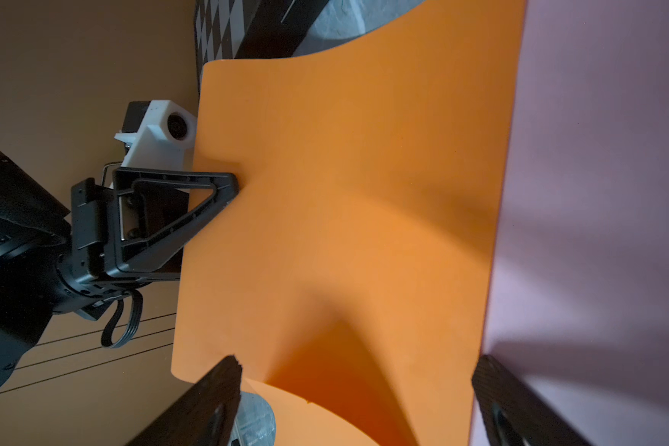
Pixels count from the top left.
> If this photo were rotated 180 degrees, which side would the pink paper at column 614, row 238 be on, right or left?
Left
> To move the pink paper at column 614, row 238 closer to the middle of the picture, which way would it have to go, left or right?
Left
